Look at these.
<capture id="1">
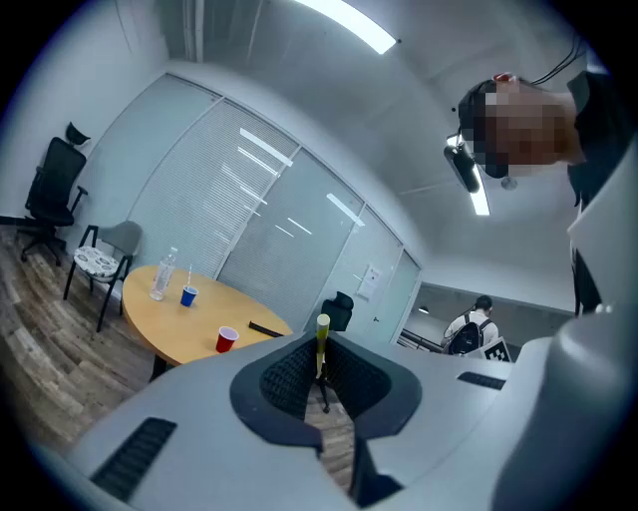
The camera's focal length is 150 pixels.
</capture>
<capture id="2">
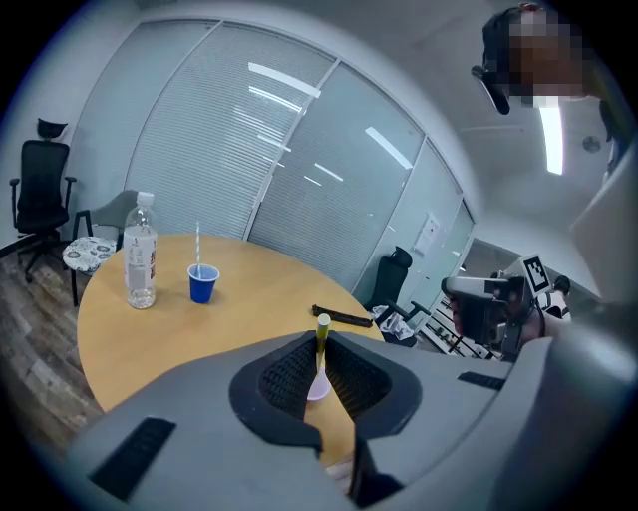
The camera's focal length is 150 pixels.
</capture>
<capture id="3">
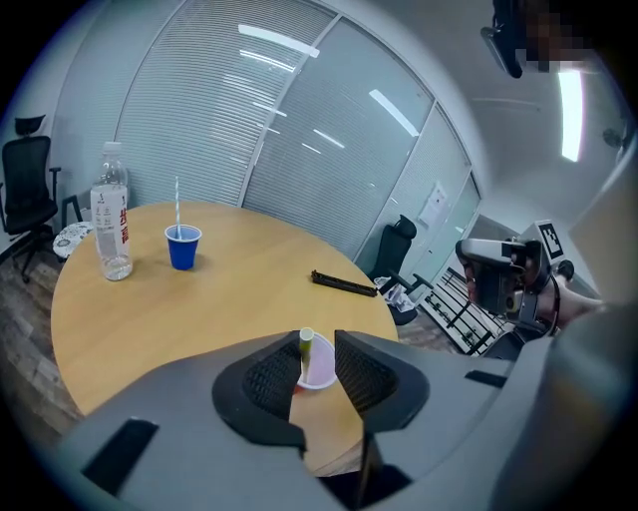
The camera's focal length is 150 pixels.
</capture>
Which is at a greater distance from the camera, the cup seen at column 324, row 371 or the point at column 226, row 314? The point at column 226, row 314, by depth.
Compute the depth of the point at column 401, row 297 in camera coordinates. The camera is 1.12 metres from the point at column 401, row 297.
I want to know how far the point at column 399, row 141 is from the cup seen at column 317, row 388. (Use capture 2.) It comes to 1.69 metres.
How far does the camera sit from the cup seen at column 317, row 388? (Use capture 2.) Roughly 0.19 metres from the viewpoint.
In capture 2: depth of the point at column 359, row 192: Around 1.14 metres.
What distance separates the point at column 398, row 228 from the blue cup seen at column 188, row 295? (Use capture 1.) ~2.69 metres
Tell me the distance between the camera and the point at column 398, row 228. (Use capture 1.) Depth: 2.33 metres.
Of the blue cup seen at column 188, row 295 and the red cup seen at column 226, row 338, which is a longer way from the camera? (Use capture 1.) The blue cup is more distant.
